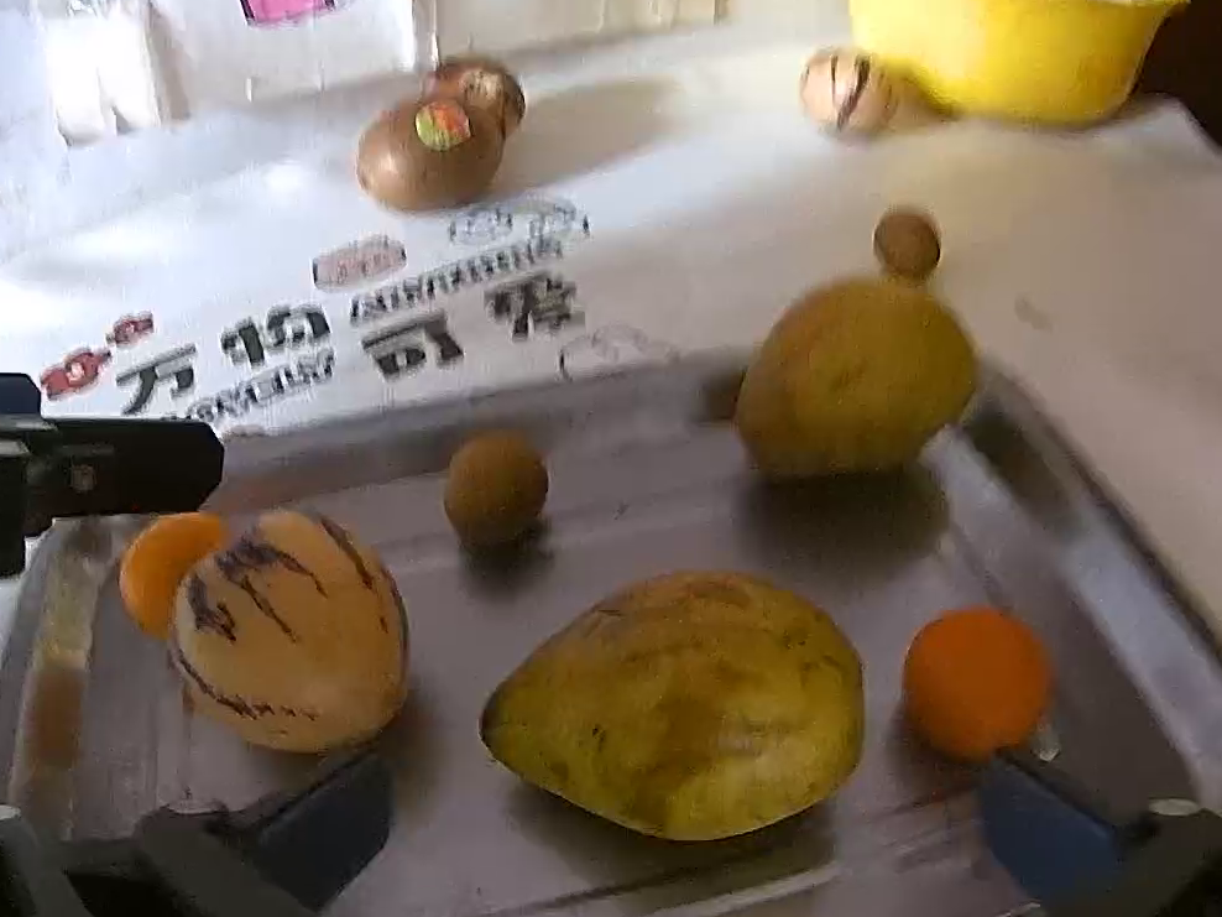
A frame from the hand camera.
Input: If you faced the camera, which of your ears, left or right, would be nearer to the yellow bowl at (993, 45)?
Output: left
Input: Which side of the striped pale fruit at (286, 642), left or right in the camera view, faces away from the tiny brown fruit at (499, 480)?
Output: left
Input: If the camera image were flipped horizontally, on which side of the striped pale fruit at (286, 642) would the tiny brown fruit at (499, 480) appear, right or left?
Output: left
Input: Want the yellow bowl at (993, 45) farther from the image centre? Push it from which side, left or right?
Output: left
